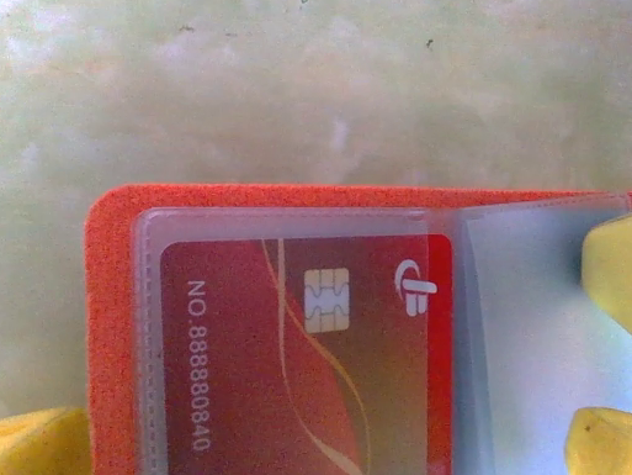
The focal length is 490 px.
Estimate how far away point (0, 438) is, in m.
0.075
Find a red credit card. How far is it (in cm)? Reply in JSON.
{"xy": [309, 346], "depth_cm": 8.6}
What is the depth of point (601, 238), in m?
0.097
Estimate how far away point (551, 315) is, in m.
0.105
